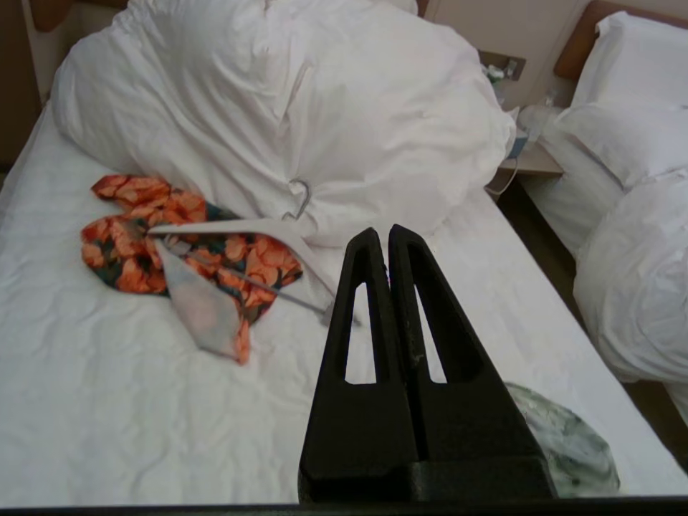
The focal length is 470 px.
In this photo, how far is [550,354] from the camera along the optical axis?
2.948 feet

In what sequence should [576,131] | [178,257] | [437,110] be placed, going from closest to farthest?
[178,257] → [437,110] → [576,131]

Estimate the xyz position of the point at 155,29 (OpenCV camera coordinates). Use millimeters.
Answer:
(-391, -472, 958)

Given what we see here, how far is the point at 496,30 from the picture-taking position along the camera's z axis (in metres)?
1.759

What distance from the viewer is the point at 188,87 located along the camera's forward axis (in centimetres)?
90.9

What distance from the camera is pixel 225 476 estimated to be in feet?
2.026

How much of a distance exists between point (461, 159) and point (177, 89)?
2.065ft

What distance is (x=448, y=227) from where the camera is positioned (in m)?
1.150

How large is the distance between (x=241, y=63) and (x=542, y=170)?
4.146ft

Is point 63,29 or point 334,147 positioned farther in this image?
point 63,29

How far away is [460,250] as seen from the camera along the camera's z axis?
43.13 inches

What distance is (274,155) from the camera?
91.5 centimetres

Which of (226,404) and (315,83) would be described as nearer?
(226,404)

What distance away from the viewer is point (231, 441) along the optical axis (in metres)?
0.656

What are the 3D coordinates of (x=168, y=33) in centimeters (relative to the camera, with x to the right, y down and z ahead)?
(-34.9, -44.7, 92.3)

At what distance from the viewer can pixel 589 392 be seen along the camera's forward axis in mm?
847

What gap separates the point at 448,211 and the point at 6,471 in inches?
35.95

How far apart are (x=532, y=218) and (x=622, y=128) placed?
46.9 centimetres

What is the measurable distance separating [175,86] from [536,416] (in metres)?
0.896

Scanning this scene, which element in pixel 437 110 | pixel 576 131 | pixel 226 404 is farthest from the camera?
pixel 576 131

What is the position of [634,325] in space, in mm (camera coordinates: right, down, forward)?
(798, 187, 1264)

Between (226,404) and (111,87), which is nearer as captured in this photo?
(226,404)

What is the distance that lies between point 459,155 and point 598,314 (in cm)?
67.7
